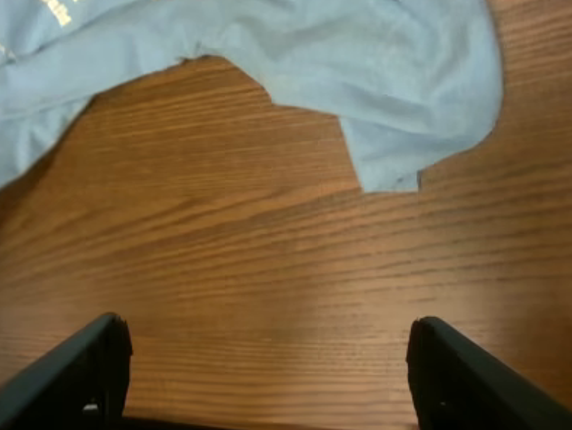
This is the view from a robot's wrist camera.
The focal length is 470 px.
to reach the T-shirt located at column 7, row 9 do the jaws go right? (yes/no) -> No.
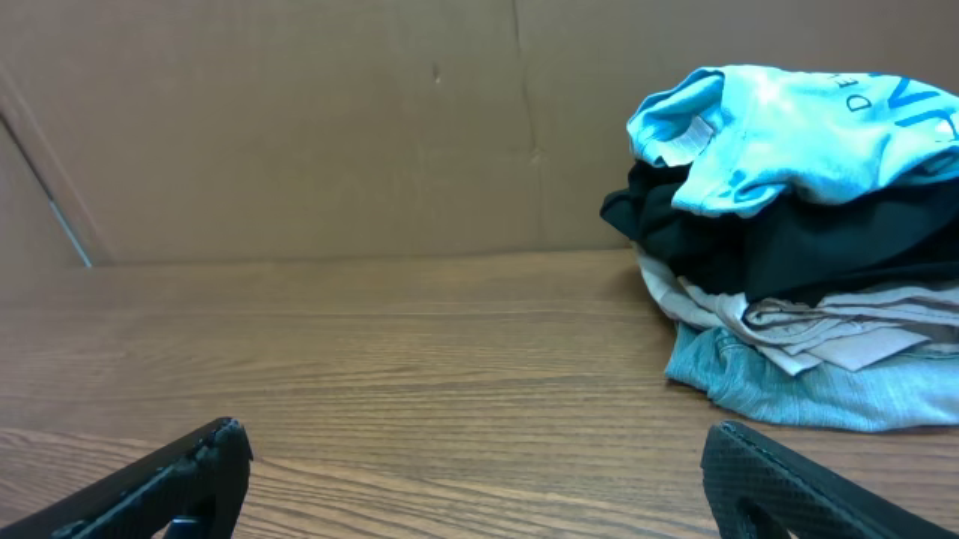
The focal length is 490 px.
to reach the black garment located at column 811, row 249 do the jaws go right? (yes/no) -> Yes.
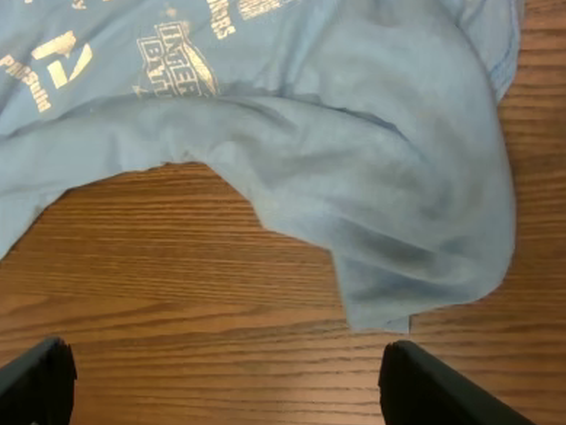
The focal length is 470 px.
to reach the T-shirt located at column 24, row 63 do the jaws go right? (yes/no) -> No.
